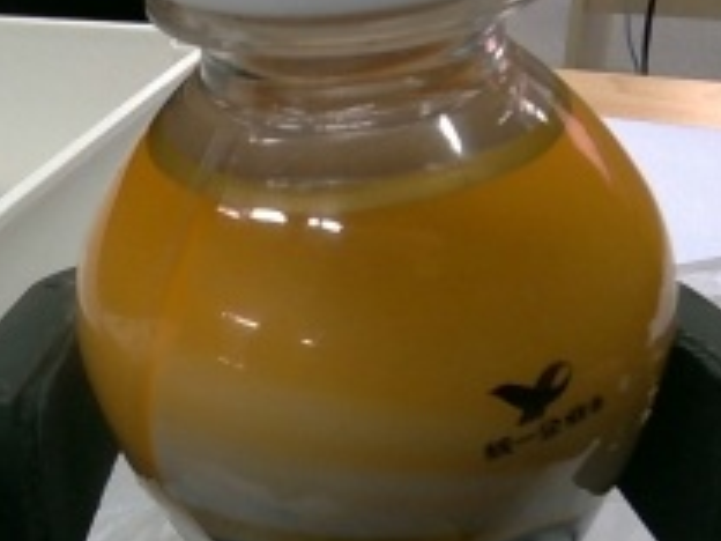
how far is it the spot at pixel (84,74) to the spot at pixel (372,150)
In mm, please.
Answer:
Somewhere around 247 mm.
Does this frame include the bottle? Write 1 for yes and 0 for no.
Answer:
1
I need the actual distance from the spot at pixel (272,150) to the spot at pixel (369,154), not the on-screen one. In mm, please.
Answer:
Somewhere around 9 mm.
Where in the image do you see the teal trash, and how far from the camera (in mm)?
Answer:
I don't see the teal trash anywhere in the frame.
